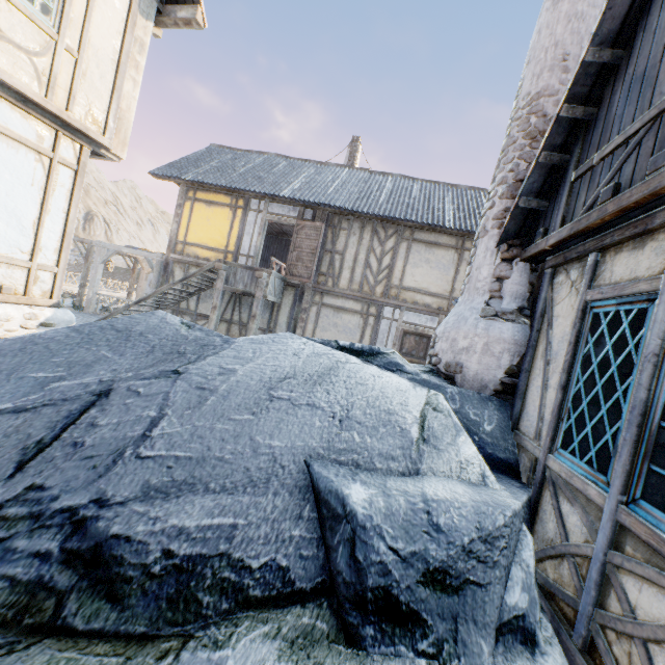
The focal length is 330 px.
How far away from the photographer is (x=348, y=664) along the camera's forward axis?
1.62m

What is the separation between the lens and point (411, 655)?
69.6 inches

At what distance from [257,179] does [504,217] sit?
1124 centimetres

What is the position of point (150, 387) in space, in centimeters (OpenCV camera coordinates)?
(-134, 40, 245)

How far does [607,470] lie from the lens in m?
2.22

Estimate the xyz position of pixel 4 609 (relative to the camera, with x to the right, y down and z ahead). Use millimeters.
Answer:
(-1495, 1263, 1517)

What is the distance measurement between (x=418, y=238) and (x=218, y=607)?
38.9 feet

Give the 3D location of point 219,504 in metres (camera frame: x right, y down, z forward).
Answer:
(-0.66, 1.01, 1.96)

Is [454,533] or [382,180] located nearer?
[454,533]

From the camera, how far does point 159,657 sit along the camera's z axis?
1.50 m

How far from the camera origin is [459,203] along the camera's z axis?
42.4ft

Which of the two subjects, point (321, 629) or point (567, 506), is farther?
point (567, 506)

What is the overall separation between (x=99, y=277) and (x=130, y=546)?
15412 millimetres

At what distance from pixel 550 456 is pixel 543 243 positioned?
2115 millimetres

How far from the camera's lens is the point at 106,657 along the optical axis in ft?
4.80

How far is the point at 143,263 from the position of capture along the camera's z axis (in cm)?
1630

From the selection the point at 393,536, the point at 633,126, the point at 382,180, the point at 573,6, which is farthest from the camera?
the point at 382,180

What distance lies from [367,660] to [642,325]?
8.46 feet

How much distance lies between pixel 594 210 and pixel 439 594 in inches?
118

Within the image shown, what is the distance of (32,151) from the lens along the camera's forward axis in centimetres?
512

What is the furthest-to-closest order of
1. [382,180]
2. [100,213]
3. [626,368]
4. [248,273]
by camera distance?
[100,213], [382,180], [248,273], [626,368]

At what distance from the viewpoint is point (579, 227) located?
9.36 feet

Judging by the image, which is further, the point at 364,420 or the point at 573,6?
the point at 573,6
